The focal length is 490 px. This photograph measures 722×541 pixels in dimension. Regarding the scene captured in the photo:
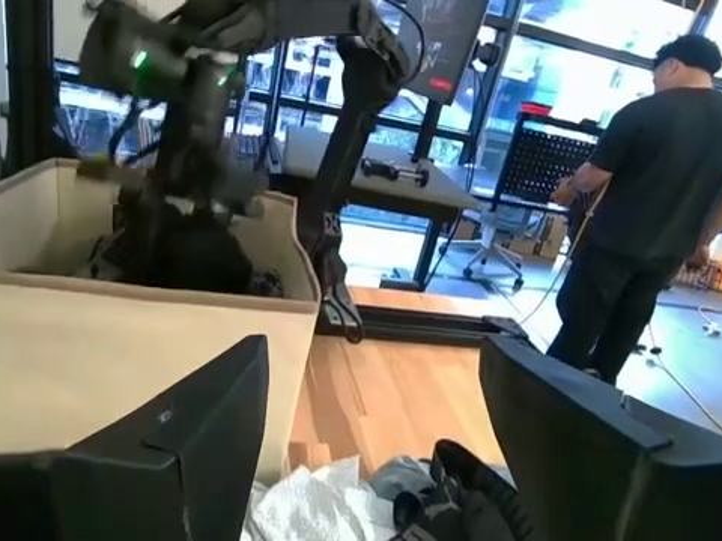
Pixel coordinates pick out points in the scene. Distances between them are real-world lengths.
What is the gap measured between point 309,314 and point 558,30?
377.7 centimetres

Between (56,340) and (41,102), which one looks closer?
(56,340)

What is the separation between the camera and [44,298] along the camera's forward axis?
1.054 feet

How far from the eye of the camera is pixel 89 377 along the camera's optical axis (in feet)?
1.151

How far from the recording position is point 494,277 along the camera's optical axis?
3700 millimetres

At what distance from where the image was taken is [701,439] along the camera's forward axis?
0.065m

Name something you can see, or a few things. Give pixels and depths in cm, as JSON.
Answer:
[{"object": "person", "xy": [662, 226], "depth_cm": 177.0}]

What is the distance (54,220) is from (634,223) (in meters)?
1.832

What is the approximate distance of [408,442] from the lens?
1.845 feet

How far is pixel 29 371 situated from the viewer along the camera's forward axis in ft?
1.113

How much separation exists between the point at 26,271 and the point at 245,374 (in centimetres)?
52.4

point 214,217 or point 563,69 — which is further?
point 563,69

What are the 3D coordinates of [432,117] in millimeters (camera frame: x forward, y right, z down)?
(1491, 216, -466)

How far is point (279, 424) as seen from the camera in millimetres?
403

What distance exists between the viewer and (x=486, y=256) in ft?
12.860

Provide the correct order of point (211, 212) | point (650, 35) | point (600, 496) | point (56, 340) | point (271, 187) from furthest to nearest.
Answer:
point (650, 35) → point (271, 187) → point (211, 212) → point (56, 340) → point (600, 496)

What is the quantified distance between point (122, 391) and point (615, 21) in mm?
4061

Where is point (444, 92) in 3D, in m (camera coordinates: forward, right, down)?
(1.043, 0.177, -0.380)
